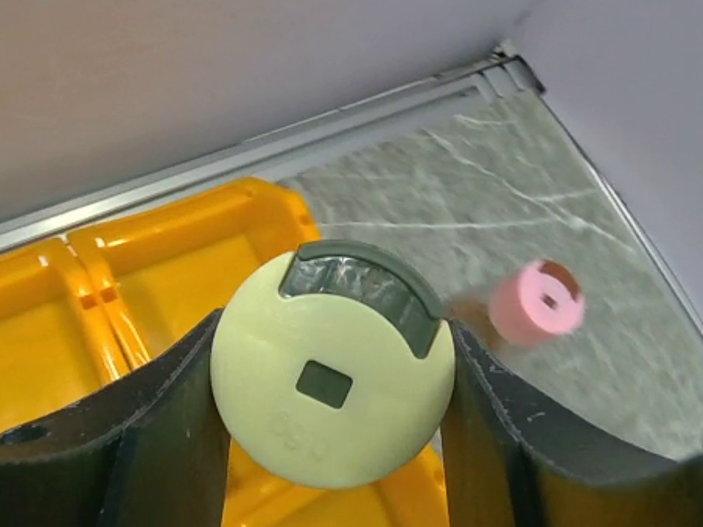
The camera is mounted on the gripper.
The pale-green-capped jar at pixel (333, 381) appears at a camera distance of 4.6 inches.
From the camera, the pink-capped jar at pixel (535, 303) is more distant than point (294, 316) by 9.2 inches.
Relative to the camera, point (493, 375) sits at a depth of 4.1 inches.
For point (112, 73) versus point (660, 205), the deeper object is point (660, 205).
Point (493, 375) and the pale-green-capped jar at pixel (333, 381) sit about 1.2 inches from each other.
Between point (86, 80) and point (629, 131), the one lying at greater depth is point (629, 131).
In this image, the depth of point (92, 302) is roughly 11.7 inches.
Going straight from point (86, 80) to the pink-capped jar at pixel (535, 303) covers 10.8 inches.
